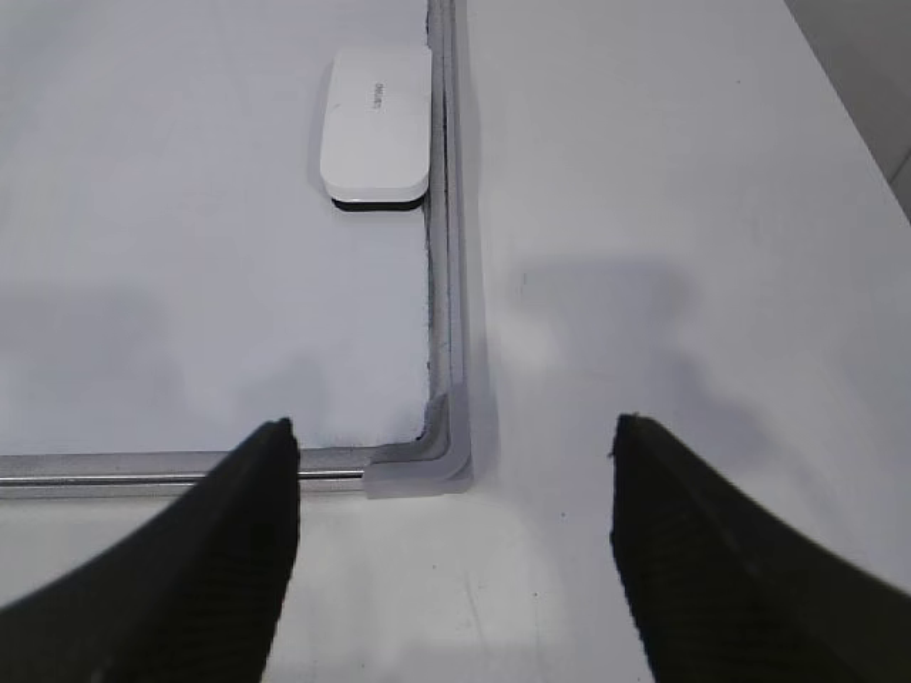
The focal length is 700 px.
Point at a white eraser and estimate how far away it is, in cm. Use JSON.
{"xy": [375, 157], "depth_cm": 39.2}
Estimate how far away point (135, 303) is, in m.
0.365
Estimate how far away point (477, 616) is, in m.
0.280
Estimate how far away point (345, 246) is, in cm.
38.8
